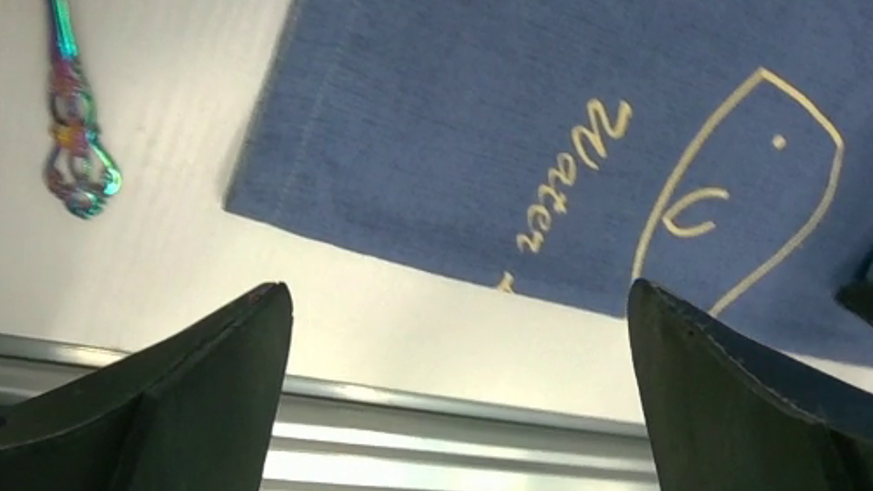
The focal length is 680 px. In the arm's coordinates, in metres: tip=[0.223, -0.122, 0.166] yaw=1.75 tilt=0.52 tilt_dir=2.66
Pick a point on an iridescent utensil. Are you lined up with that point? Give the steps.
Iridescent utensil: at (61, 52)
Where the gripper would land: (337, 101)
Offset right in the picture ≈ -0.097 m
Offset up in the picture ≈ 0.028 m
Picture right, in the arm's axes = (cos(yaw), sin(yaw)) = (cos(1.75), sin(1.75)) = (-0.178, 0.984)
Picture up, in the arm's axes = (-sin(yaw), cos(yaw)) = (-0.984, -0.178)
Move = offset right * picture right + offset up * picture up = -0.097 * (-0.178, 0.984) + 0.028 * (-0.984, -0.178) = (-0.010, -0.100) m
Target = tip + move = (0.223, -0.122) + (-0.010, -0.100) = (0.213, -0.222) m
Distance to move = sqrt((-0.010)^2 + (-0.100)^2) = 0.100 m
Lined up (within 0.02 m)? 0.100 >= 0.02, so no
